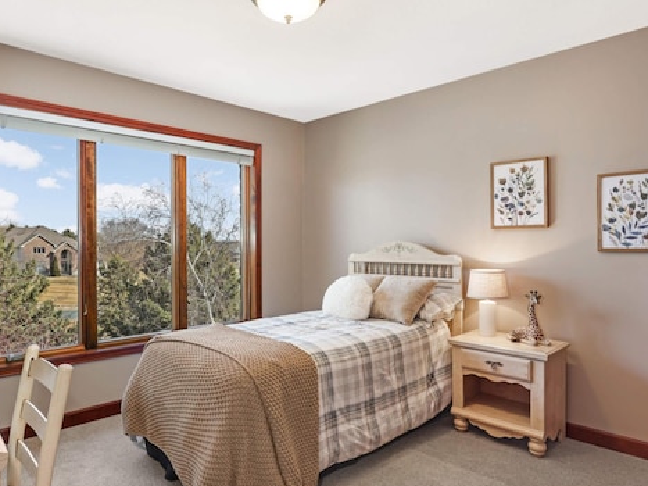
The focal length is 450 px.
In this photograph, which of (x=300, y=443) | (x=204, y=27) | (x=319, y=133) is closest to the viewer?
(x=300, y=443)

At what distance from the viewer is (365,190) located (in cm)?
430

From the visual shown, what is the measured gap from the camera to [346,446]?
2.48 metres

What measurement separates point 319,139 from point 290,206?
2.45ft

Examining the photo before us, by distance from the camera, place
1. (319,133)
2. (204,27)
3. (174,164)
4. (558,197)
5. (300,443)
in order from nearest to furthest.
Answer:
(300,443) → (204,27) → (558,197) → (174,164) → (319,133)

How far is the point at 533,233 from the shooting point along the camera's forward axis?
3.29 meters

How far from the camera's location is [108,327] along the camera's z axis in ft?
11.1

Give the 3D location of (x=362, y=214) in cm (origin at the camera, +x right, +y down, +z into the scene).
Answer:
(36, -27, 433)

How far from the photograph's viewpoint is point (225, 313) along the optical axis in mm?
4203

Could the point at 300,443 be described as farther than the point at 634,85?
No

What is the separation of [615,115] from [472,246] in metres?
1.23

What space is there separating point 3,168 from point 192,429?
221cm

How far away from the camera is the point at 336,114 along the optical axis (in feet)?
14.8

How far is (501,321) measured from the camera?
3410mm

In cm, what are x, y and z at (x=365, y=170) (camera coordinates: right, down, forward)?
(38, -68, 430)

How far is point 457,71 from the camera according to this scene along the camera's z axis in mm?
3453

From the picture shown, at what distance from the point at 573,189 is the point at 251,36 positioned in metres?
2.31

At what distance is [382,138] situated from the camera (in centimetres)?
417

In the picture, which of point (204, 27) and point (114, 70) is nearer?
point (204, 27)

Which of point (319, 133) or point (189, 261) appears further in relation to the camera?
point (319, 133)

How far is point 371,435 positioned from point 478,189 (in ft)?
6.56

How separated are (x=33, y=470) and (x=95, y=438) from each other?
5.62ft

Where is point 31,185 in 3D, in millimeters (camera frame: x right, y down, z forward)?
(-2034, -400, 3016)
